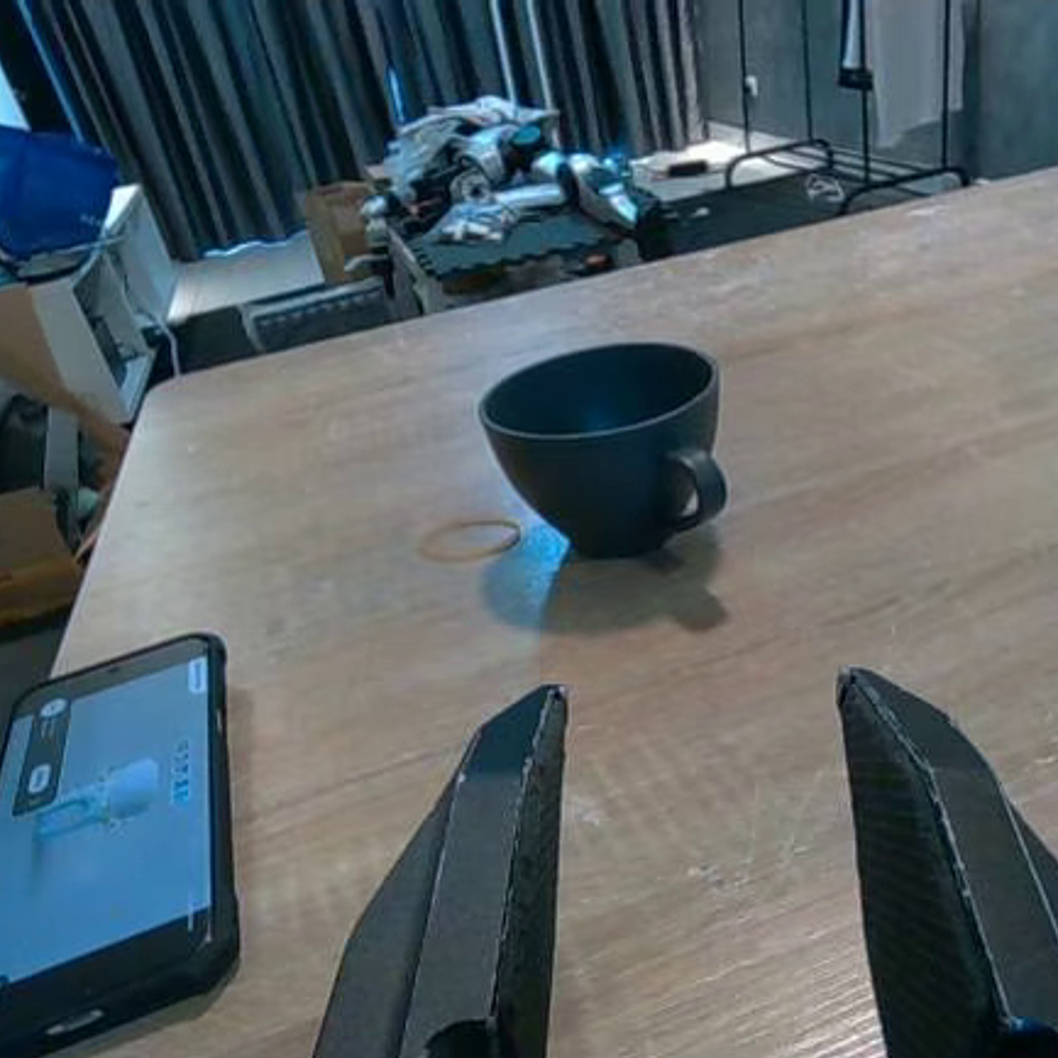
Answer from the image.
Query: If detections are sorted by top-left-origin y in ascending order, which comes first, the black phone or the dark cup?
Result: the dark cup
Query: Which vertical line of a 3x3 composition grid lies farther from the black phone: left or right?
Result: right
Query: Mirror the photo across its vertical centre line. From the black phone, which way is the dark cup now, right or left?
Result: left
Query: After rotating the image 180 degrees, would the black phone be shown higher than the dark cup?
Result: yes
